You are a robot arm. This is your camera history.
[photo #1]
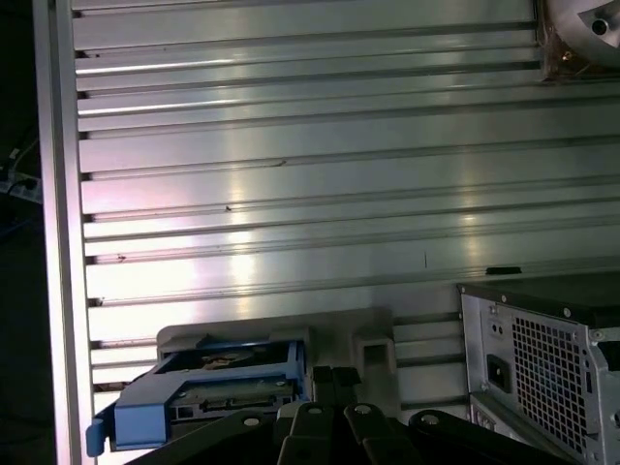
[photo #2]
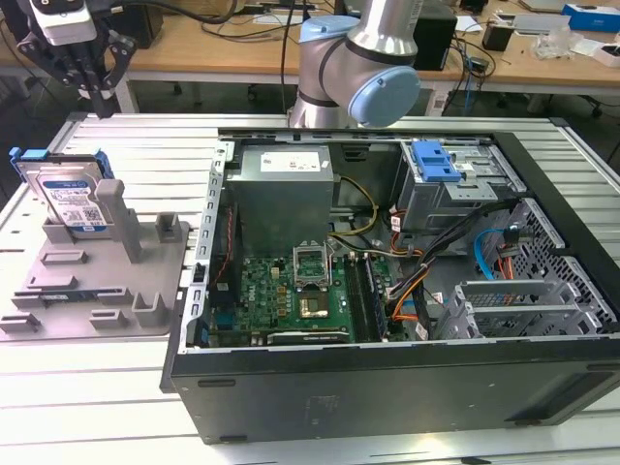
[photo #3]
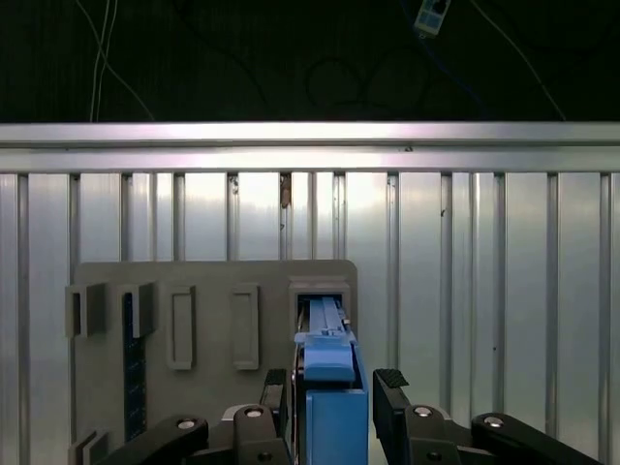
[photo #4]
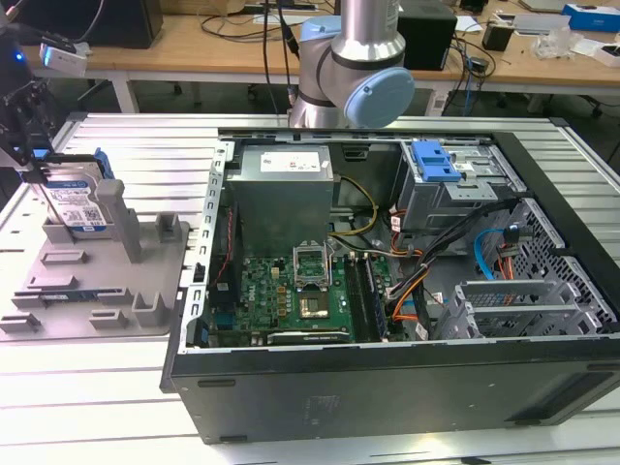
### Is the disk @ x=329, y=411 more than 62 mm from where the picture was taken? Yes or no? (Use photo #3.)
yes

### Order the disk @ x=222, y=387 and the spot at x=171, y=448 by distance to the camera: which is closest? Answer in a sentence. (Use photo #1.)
The spot at x=171, y=448 is in front.

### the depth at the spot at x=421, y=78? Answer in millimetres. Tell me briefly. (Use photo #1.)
Close to 374 mm.

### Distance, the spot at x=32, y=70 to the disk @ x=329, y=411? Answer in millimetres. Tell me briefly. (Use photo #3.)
About 1432 mm apart.

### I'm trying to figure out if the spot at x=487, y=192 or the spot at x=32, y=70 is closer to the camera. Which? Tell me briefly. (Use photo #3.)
Should be the spot at x=487, y=192.

